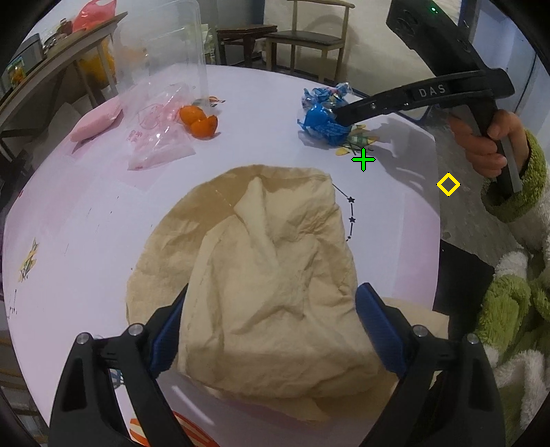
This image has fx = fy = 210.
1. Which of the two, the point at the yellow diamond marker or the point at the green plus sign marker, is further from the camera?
The point at the yellow diamond marker, by depth.
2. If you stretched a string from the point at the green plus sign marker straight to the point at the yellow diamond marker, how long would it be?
About 1053 millimeters apart.
